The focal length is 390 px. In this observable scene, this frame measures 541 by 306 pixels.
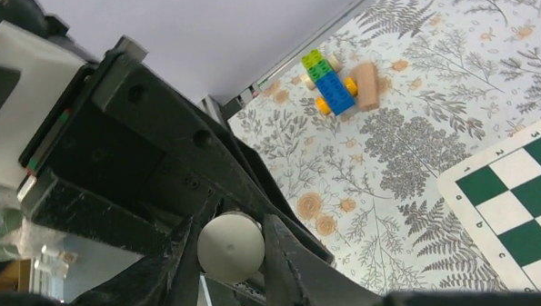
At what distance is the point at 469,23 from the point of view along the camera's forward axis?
563 mm

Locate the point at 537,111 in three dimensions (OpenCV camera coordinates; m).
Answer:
(0.291, -0.045, 0.459)

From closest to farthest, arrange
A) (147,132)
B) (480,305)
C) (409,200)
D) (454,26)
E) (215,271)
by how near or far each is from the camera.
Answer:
(480,305) → (215,271) → (147,132) → (409,200) → (454,26)

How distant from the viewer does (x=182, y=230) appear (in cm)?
11.9

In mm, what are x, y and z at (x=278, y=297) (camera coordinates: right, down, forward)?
(2, 32, 85)

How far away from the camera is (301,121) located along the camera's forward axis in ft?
2.089

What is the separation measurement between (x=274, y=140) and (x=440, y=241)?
0.298 m

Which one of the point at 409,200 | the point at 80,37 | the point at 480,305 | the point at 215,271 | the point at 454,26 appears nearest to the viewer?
the point at 480,305

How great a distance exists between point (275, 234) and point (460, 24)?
557 mm

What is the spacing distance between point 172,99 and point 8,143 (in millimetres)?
65

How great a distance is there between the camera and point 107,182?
16.5 cm

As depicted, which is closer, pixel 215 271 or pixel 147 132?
pixel 215 271

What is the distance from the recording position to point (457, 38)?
560 mm

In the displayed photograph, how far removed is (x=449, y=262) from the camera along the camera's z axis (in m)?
0.427

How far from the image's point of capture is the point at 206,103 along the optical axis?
795 mm

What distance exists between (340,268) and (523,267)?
184mm

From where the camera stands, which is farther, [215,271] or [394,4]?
[394,4]

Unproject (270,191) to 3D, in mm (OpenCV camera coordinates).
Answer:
(-1, 20, 205)

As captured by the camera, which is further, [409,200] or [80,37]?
[80,37]

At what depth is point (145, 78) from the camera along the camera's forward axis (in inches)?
5.64

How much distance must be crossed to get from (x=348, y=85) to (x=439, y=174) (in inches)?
7.25

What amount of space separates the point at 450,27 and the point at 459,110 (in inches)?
5.51

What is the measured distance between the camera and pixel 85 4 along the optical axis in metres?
0.609
